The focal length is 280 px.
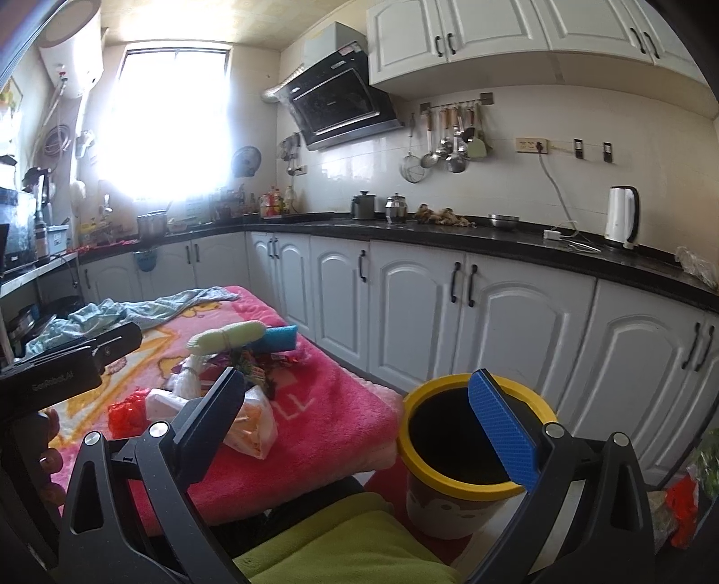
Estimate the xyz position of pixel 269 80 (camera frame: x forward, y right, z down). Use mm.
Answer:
(2122, -915, -2242)

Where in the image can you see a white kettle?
(623, 216)

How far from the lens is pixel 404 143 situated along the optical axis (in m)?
1.419

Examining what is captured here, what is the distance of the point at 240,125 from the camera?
2.086 metres

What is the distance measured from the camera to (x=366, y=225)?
1.034 m

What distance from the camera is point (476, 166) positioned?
116.2 centimetres

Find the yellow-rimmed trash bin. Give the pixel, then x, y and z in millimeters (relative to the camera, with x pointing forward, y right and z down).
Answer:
(477, 449), at (483, 257, 331)

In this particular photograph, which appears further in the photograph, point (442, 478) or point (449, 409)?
point (449, 409)

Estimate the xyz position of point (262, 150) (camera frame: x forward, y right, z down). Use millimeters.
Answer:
(2300, -919, -1403)

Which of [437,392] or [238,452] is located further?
[437,392]

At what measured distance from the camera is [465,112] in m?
1.090

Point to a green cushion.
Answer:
(351,539)

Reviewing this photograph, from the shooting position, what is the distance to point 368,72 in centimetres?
113.9

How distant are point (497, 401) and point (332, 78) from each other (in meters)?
1.809

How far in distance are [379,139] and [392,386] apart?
4.682ft

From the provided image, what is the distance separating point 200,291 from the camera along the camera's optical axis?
84.6cm

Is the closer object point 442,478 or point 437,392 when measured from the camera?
point 442,478

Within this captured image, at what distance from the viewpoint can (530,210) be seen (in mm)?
1024

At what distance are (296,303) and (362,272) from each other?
0.611 m

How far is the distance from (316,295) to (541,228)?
1.139 metres
